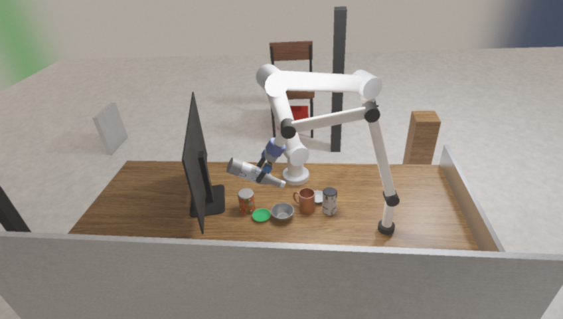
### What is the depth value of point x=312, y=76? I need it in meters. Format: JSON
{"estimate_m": 1.51}

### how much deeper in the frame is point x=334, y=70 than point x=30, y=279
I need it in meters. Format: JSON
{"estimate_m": 1.59}

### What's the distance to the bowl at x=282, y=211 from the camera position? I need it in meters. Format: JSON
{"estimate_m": 1.62}

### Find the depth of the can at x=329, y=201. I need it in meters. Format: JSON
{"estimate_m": 1.54}

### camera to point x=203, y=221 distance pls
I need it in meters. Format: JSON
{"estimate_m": 1.47}

